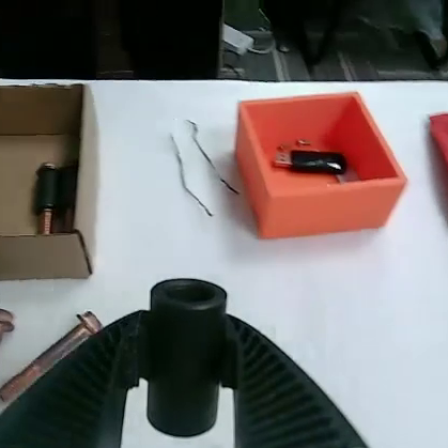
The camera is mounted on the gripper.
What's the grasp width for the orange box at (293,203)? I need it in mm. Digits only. 112
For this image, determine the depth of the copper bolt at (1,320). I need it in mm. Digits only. 305
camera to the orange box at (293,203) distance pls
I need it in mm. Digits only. 333
